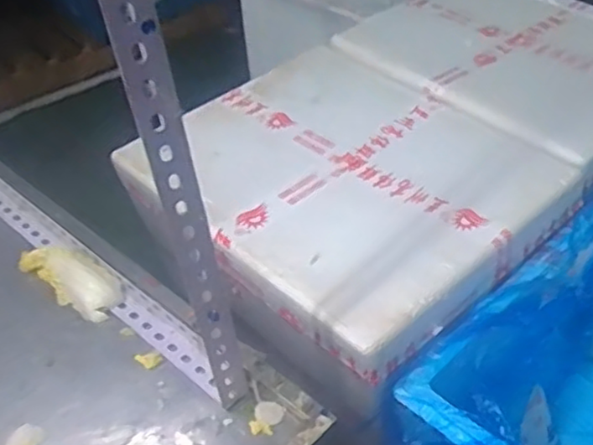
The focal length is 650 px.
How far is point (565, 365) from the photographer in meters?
0.945

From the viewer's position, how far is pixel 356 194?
3.072ft

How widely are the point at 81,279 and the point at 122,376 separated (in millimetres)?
159

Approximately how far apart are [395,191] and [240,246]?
227 mm

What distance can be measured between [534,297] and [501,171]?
0.665 feet

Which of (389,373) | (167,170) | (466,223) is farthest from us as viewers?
(466,223)

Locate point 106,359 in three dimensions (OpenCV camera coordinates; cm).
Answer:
(-20.4, 15.6, 77.3)

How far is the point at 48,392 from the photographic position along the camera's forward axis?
75.6cm

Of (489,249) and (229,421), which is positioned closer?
(229,421)

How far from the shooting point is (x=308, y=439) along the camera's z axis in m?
0.629

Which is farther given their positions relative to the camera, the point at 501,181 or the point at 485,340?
the point at 501,181

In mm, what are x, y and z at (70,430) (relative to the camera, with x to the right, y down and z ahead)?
(-224, 216, 708)

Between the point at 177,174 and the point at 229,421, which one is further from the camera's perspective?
the point at 229,421

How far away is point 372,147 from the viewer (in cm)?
100.8

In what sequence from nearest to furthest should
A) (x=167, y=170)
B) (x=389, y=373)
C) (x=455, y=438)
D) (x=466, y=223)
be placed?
(x=167, y=170)
(x=455, y=438)
(x=389, y=373)
(x=466, y=223)

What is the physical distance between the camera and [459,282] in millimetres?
786

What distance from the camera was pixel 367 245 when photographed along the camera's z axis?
84.4cm

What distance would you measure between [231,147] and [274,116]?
102mm

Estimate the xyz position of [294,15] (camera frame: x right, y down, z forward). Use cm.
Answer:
(1.1, -46.1, 155.6)

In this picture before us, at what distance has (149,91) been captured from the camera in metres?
0.466

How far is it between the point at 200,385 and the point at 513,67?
0.768 m

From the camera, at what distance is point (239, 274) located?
905 millimetres

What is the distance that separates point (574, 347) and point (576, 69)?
487mm
